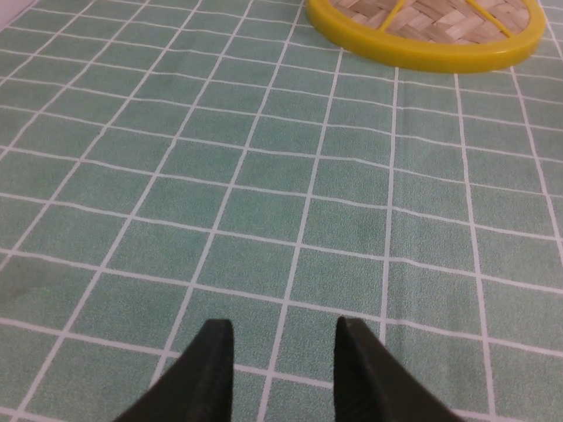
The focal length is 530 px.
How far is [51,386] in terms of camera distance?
0.736 ft

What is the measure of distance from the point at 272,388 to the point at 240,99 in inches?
9.52

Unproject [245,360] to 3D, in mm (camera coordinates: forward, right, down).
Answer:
(242, -17, 69)

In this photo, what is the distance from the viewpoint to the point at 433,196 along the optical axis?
0.339 meters

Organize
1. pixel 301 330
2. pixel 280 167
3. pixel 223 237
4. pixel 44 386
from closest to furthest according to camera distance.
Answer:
pixel 44 386 → pixel 301 330 → pixel 223 237 → pixel 280 167

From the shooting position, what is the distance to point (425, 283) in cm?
28.6

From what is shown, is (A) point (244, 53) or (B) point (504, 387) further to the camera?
(A) point (244, 53)

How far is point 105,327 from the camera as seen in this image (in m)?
0.248

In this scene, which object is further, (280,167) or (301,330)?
(280,167)

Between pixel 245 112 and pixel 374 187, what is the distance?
0.384 ft

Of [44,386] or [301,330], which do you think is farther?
[301,330]

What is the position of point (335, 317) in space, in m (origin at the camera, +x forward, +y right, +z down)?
(0.264, 0.027, 0.053)

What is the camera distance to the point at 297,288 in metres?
0.275

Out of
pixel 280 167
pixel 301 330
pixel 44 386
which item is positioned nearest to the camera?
pixel 44 386

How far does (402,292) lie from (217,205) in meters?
0.118

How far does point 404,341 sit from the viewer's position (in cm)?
25.7

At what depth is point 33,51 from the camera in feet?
1.439

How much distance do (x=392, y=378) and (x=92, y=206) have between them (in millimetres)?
257

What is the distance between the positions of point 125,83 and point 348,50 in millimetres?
199

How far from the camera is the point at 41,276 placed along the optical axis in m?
0.267

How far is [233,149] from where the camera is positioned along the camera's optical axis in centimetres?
35.9

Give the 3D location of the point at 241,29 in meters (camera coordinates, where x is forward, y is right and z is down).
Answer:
(0.497, -0.038, -0.169)

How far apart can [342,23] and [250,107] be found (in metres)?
0.141
